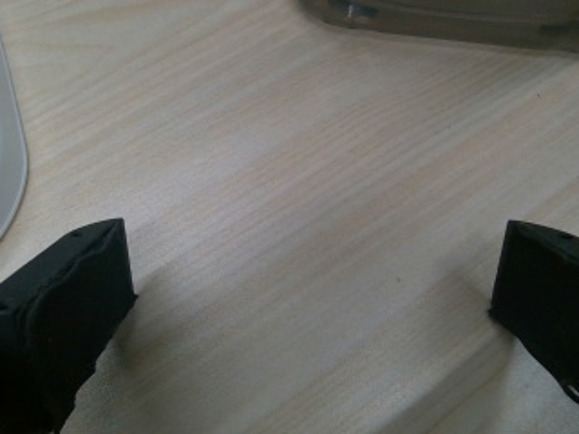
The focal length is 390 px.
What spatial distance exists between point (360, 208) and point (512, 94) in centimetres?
7.0

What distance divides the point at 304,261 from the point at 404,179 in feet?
0.130

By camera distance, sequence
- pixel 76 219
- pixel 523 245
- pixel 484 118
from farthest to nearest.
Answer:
pixel 484 118
pixel 76 219
pixel 523 245

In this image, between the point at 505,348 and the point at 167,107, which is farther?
the point at 167,107

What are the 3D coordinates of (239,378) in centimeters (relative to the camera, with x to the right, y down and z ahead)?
(-1.2, 3.8, 9.2)

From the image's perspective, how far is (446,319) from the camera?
100 millimetres

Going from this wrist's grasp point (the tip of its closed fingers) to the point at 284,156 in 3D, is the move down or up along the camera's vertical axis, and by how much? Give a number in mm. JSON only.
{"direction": "up", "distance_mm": 26}

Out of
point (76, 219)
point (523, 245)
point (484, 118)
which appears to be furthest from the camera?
point (484, 118)

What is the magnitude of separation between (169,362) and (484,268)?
0.085m

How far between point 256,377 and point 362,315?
3.0 centimetres

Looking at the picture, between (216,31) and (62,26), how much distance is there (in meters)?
0.058

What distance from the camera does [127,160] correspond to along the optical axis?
11.8cm

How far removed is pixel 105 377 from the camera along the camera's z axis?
0.300ft

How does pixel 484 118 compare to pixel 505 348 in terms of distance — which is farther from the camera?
pixel 484 118

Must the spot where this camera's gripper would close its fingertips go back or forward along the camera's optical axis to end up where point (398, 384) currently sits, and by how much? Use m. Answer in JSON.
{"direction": "back", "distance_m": 0.021}

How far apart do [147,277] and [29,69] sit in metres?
0.091

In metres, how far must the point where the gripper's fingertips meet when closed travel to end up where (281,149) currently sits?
0.031

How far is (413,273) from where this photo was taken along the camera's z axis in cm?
10.5

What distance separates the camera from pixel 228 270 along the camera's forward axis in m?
0.104

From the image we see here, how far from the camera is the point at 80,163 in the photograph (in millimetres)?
117

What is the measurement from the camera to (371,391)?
9.2 centimetres

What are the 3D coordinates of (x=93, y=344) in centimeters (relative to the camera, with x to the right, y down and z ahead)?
(-3.6, 2.4, 7.1)

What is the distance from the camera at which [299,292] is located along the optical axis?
0.335 feet

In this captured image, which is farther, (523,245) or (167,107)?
(167,107)

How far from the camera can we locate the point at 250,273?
10.4 centimetres

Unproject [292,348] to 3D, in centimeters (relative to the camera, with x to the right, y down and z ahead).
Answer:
(0.1, 3.2, 9.6)

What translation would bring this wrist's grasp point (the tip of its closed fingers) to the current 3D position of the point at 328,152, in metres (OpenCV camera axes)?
(0.006, -0.027, 0.007)
